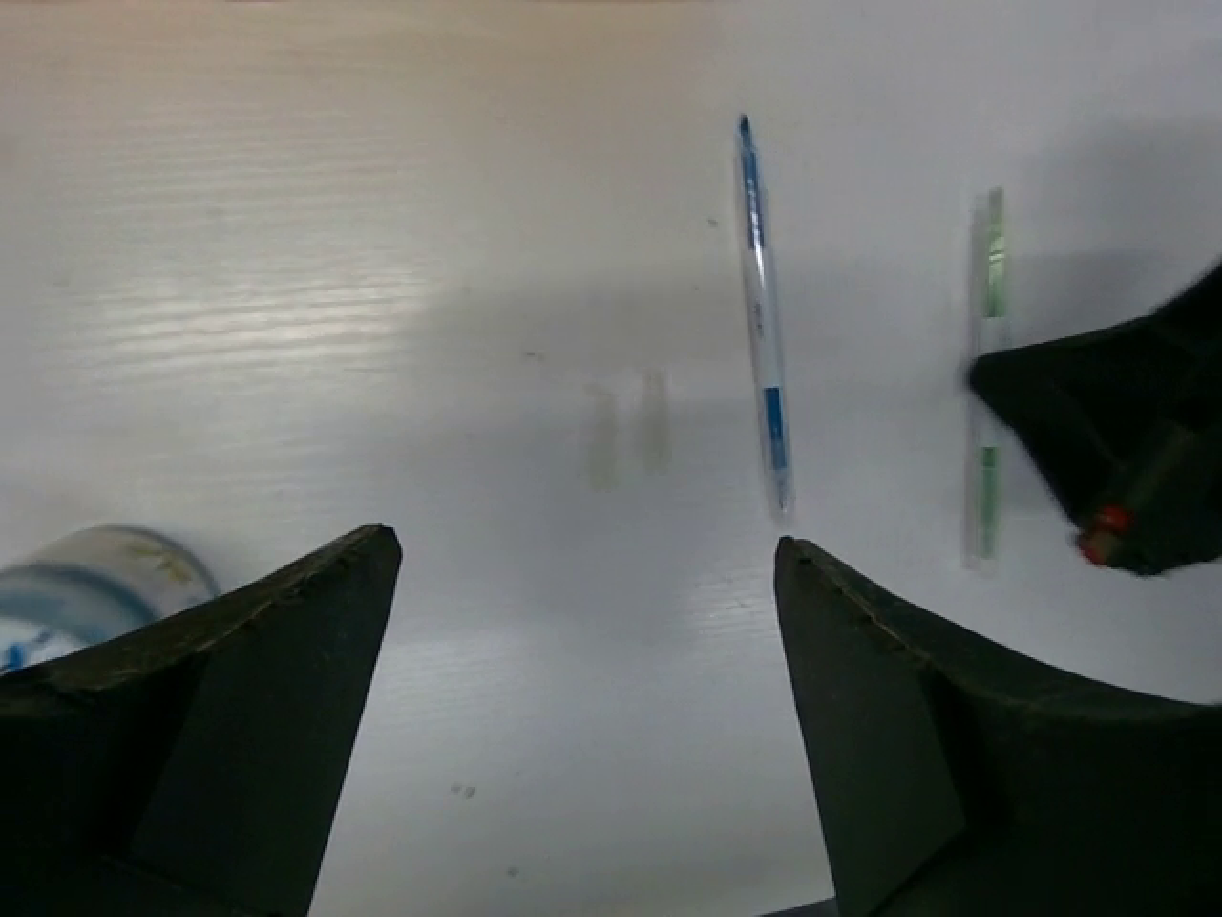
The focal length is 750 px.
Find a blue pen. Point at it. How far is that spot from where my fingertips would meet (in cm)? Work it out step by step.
Where the fingertips would meet: pixel (580, 549), depth ~ 14.9 cm
Blue pen: pixel (760, 277), depth ~ 26.4 cm
Forward = object depth - fingertip depth = 26.4 - 14.9 = 11.5 cm
Right of the fingertips ~ 5.9 cm
Down from the fingertips ~ -8.3 cm
Straight-line distance = sqrt(forward**2 + right**2 + down**2) = sqrt(11.5**2 + 5.9**2 + (-8.3)**2) = 15.4 cm
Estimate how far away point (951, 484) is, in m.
0.297
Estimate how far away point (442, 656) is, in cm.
26.5
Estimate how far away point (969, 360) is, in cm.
28.9
